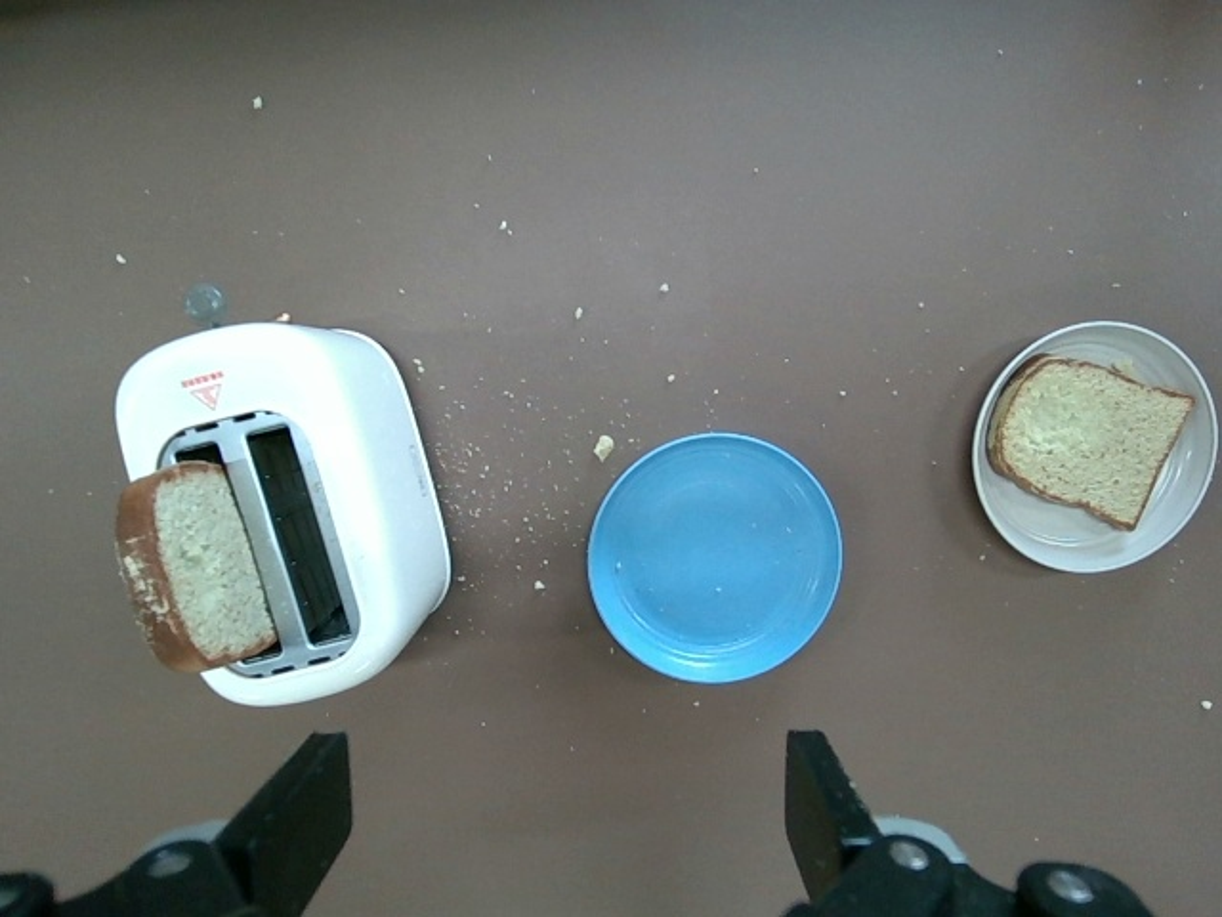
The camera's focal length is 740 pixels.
[request] Which side of the toast slice at (1083, 438) is the inner side, facing the toaster at (294, 405), in the image, right or left?
[reply] left
[request] Which direction, left or right from the camera's perspective, does the toaster at (294, 405) travel if someone pushes it directly toward the toast slice at (1083, 438)?
[reply] right
